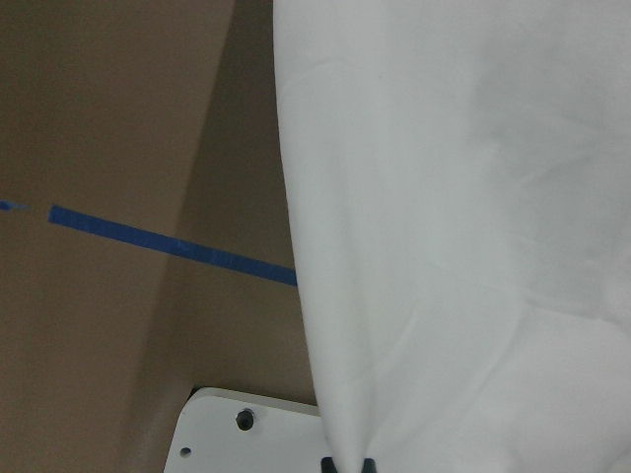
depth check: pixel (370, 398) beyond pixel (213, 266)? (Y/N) N
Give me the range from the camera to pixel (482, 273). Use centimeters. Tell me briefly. Pixel (482, 273) has a depth from the camera of 27.7 cm.
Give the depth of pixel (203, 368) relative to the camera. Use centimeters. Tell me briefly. The distance between the lens and pixel (203, 368) is 29.3 cm.
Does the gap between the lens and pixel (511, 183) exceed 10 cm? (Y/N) Y
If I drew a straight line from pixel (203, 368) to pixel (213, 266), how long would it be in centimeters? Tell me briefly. From pixel (203, 368) to pixel (213, 266) it is 6.6 cm.
